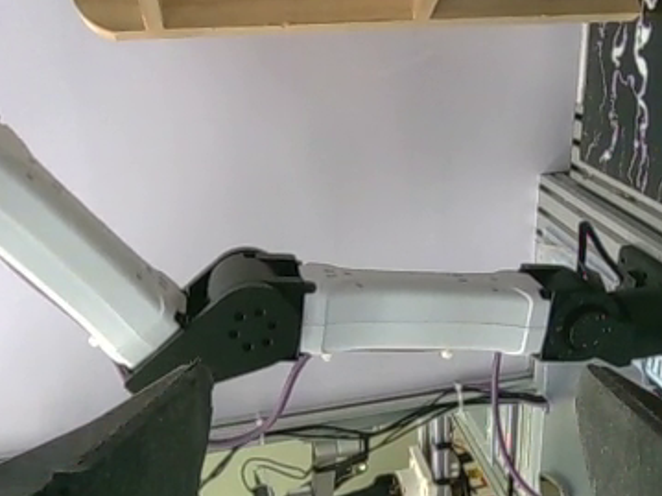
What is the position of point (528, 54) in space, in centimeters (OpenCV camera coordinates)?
(22.7, -22.2, 81.9)

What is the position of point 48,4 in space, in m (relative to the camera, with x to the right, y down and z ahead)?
(-0.267, -0.231, 0.723)

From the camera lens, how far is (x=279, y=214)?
2.770ft

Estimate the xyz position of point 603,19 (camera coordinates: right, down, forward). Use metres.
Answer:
(0.246, -0.206, 0.636)

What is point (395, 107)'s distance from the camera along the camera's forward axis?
0.819m

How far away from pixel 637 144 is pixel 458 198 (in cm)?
25.5

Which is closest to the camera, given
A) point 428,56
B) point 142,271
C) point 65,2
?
point 142,271

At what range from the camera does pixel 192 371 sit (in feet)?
0.456

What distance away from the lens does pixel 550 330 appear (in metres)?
0.557

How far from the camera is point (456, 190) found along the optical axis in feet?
2.860

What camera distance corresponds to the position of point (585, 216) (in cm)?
77.4

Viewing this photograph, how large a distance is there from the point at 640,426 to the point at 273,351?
1.346ft

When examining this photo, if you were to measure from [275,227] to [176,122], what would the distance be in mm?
160

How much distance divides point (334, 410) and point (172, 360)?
0.492 m

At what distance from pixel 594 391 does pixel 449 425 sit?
1.386 metres

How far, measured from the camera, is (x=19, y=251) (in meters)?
0.473

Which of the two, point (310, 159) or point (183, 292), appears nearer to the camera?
point (183, 292)

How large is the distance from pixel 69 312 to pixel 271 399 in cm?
48.6

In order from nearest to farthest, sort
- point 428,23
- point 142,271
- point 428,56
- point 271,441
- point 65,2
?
1. point 142,271
2. point 428,23
3. point 65,2
4. point 428,56
5. point 271,441

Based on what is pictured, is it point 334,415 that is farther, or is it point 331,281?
point 334,415

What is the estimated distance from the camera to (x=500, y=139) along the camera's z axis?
2.806ft

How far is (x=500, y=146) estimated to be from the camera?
33.80 inches

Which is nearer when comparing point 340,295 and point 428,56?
point 340,295
